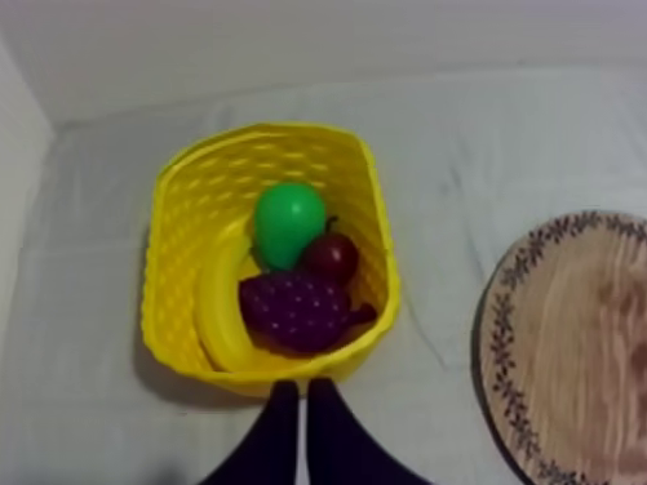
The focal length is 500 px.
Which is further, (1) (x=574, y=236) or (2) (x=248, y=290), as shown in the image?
(1) (x=574, y=236)

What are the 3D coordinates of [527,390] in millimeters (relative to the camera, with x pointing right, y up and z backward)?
(176, -125, -388)

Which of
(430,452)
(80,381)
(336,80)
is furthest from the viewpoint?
(336,80)

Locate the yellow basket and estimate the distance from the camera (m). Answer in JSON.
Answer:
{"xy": [176, 232], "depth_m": 0.413}

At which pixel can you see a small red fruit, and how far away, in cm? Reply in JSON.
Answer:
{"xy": [335, 256], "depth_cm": 43.2}

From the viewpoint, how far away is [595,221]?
0.474 metres

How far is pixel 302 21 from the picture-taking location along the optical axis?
56.3 cm

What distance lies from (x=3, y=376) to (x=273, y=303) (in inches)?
11.76

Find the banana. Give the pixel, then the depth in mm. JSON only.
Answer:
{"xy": [220, 315], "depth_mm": 420}

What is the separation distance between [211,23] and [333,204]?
28.0cm

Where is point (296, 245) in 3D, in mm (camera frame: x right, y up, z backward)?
(-24, -3, -448)

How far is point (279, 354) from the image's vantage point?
1.357 feet

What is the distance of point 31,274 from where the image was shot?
19.27 inches

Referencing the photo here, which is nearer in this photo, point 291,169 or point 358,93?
point 291,169

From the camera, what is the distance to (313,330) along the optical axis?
399 mm

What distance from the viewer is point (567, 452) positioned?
35.5 centimetres

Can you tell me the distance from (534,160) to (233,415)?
0.421 m

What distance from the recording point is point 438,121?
57.7 centimetres

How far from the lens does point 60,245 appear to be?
50.8cm

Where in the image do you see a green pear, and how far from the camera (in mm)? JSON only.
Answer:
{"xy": [287, 222], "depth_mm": 443}

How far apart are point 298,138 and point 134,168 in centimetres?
23.0
